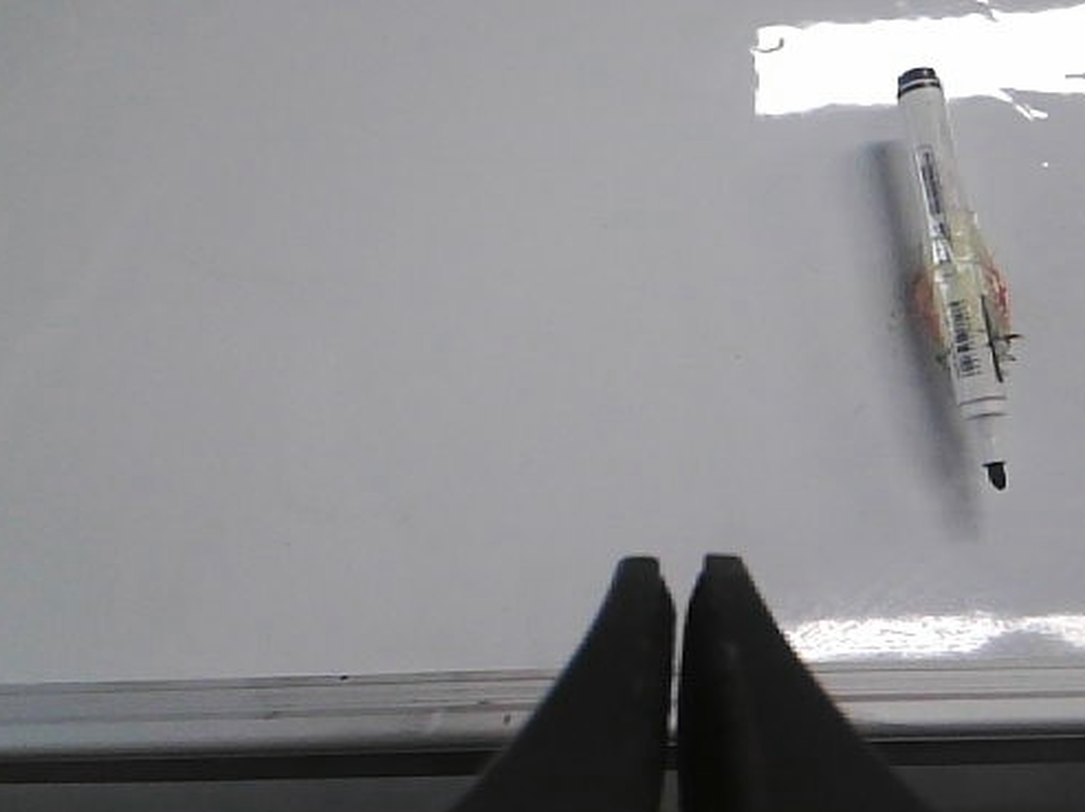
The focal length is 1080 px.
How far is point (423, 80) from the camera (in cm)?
37.9
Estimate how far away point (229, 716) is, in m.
0.308
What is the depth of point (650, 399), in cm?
34.3
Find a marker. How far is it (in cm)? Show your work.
Location: (958, 291)
Edges: (898, 96), (1001, 421)
Size in the image = sqrt((1001 - 898)^2 + (421 - 96)^2) = 341 px
Physical size ≈ 11.1 cm
Distance = focal length * physical size / size in the image = 1080 * 11.1 / 341 = 35.2 cm
